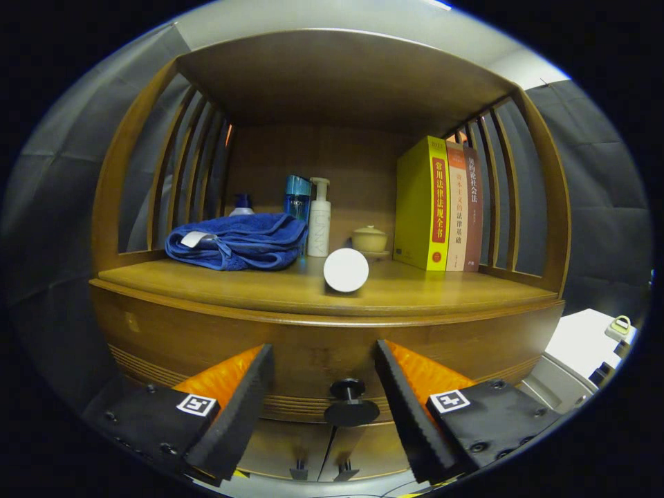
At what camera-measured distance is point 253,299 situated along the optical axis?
0.521 feet

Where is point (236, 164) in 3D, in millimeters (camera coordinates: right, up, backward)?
(-237, 249, -501)

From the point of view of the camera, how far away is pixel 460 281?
0.27m

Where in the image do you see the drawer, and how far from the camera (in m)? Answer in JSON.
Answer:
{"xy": [319, 353], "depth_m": 0.149}

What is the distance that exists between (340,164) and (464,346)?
0.49 metres

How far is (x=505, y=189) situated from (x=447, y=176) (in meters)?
0.12

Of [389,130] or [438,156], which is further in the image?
[389,130]

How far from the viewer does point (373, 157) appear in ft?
1.69

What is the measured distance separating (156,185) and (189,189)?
9.5 centimetres

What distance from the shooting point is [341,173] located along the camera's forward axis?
51.4cm

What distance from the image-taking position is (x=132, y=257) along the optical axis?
216mm

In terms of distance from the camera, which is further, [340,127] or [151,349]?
[340,127]

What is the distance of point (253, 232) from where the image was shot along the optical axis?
0.916 ft

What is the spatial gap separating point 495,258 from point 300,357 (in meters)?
0.37

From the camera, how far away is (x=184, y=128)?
285 mm

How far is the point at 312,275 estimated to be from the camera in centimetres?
26.9

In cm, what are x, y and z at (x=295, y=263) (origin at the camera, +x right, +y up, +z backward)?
(-5.7, -2.6, -35.5)
